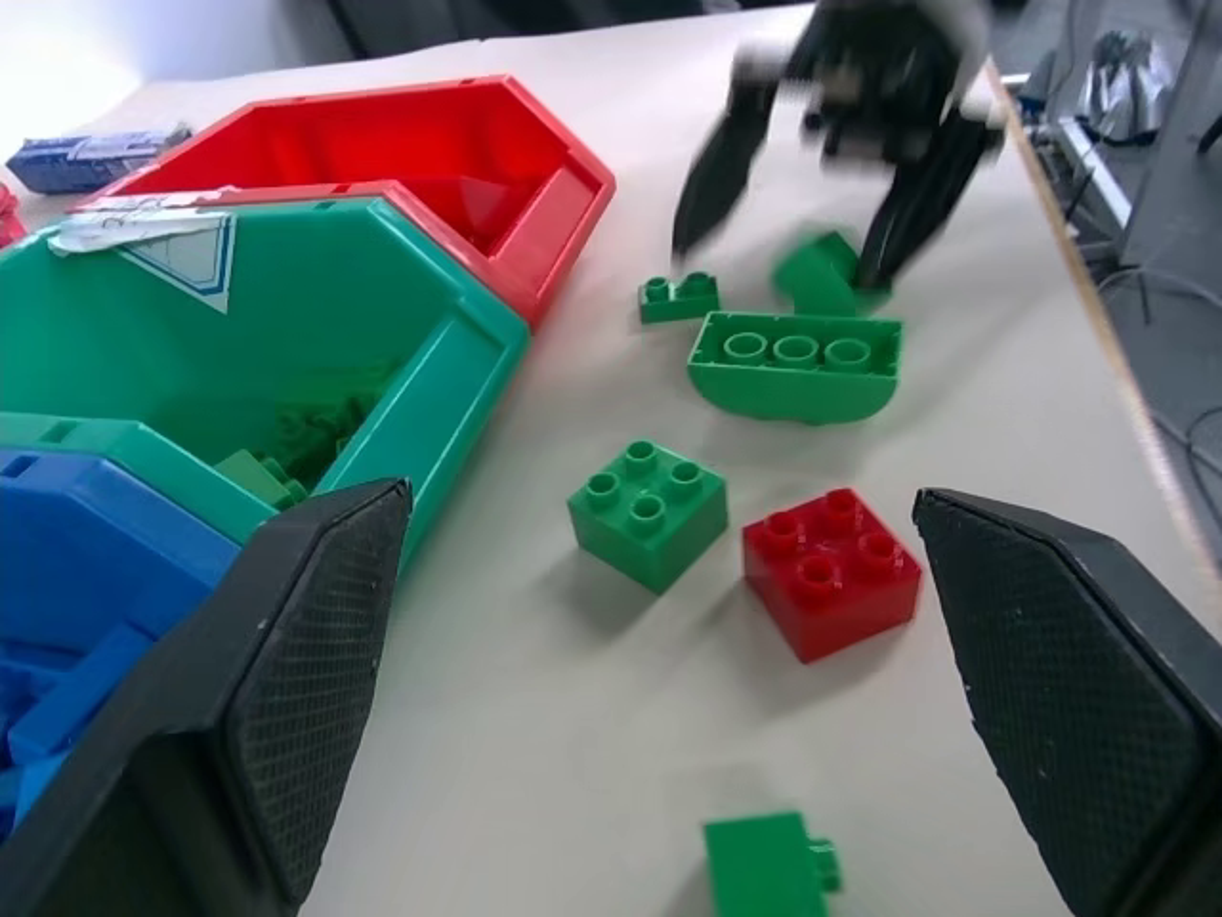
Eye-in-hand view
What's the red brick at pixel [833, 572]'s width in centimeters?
3.6

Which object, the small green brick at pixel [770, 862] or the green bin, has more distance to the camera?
green bin

